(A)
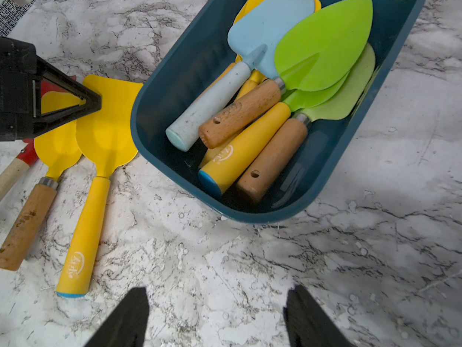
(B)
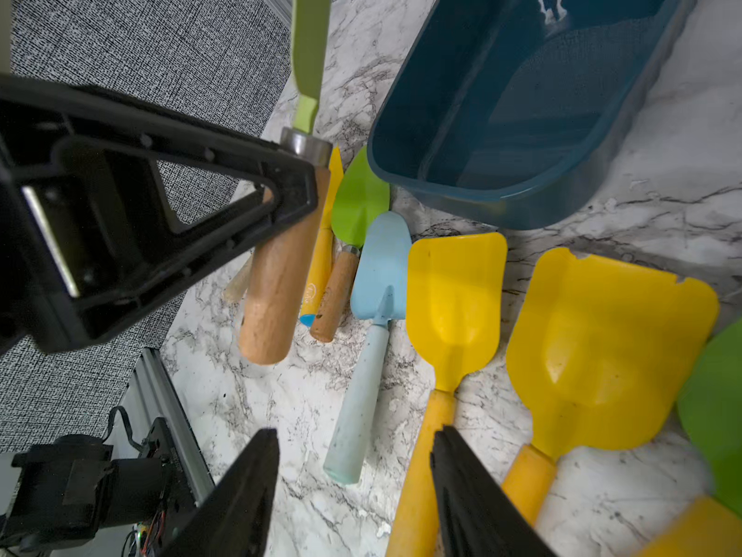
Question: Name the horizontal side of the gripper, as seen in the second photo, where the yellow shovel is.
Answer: Right.

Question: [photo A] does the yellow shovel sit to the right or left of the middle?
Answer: Left.

